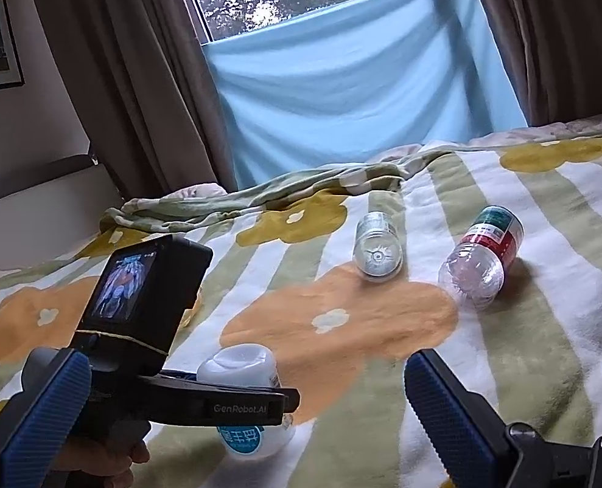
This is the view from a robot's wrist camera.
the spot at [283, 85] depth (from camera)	122.4 centimetres.
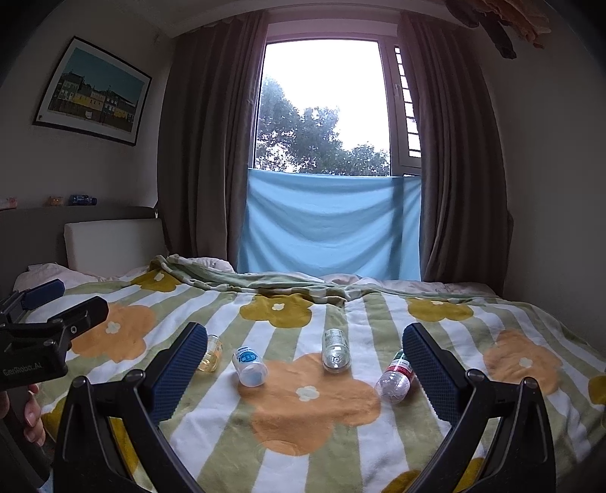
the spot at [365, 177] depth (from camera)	124.3 centimetres.
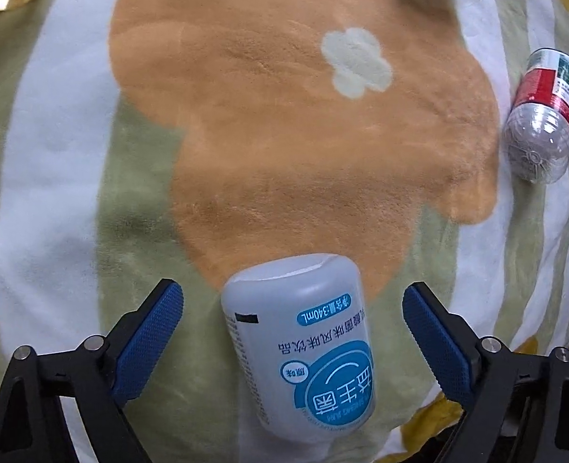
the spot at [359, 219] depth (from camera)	13.7 centimetres.
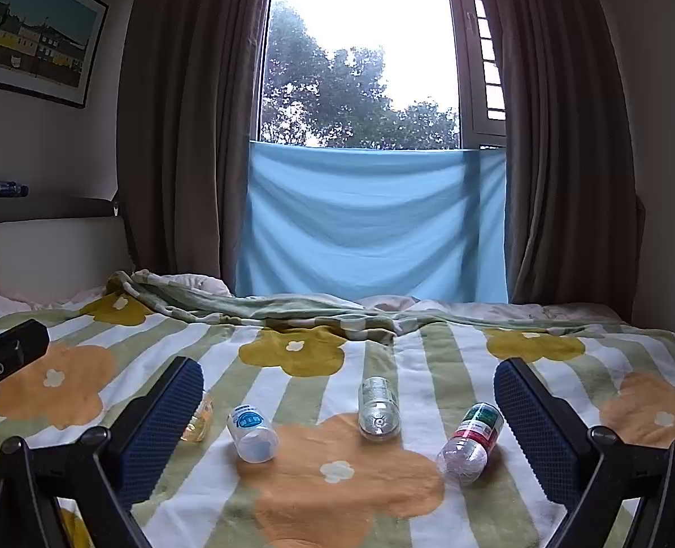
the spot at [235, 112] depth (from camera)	112.9 centimetres.
